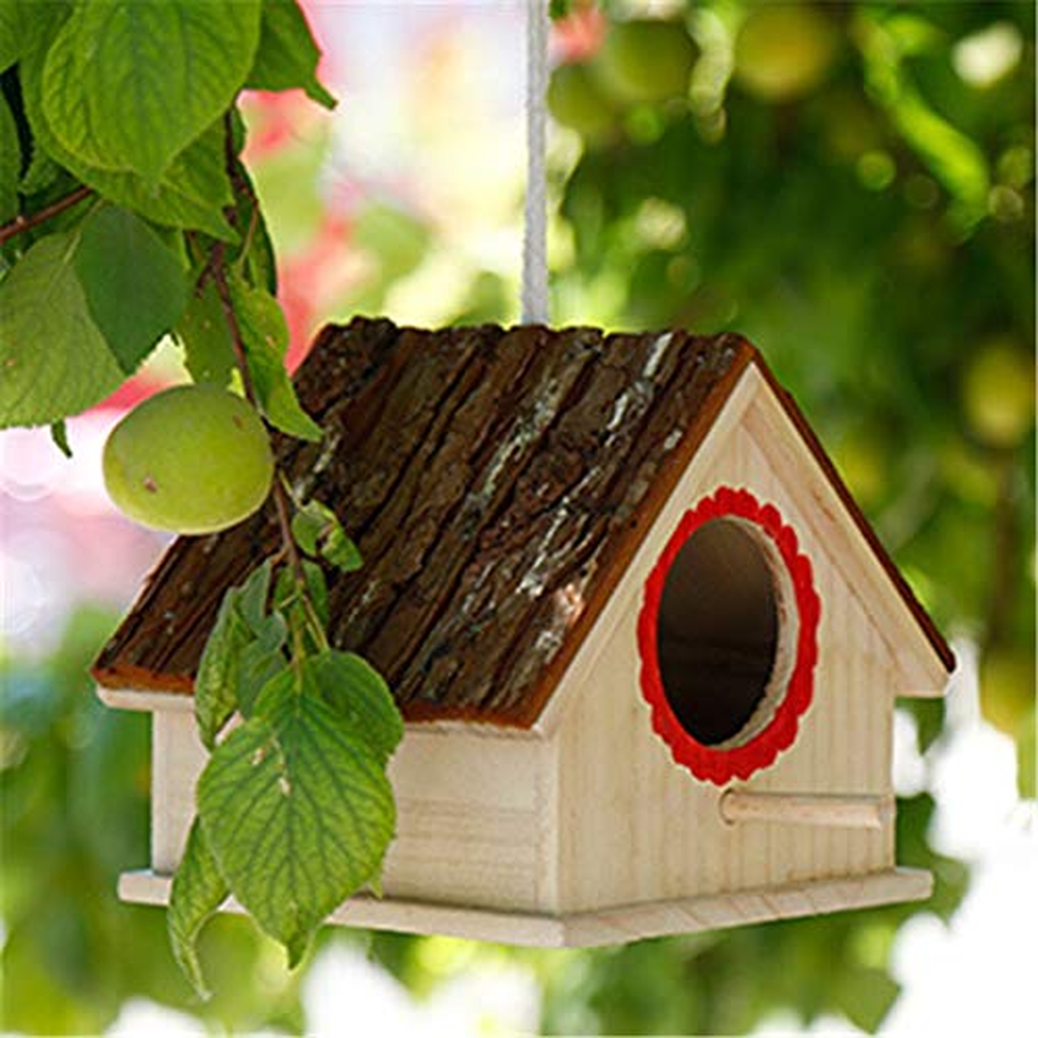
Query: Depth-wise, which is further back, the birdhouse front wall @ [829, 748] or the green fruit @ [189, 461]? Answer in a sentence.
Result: Measured from the camera, the farther of the birdhouse front wall @ [829, 748] and the green fruit @ [189, 461] is the birdhouse front wall.
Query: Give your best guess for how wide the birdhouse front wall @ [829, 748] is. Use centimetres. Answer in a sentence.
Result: For the birdhouse front wall @ [829, 748], the width is 11.2 centimetres.
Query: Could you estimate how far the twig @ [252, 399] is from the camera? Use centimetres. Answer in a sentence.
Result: The photo places the twig @ [252, 399] at a depth of 81.7 centimetres.
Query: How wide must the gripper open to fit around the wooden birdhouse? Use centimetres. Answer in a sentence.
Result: The breadth of the wooden birdhouse is about 15.4 centimetres.
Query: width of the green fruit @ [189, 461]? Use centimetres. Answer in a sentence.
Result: The physical width of the green fruit @ [189, 461] comes out to 3.6 centimetres.
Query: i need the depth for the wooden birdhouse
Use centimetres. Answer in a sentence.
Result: Relative to the camera, the wooden birdhouse sits at a depth of 85.7 centimetres.
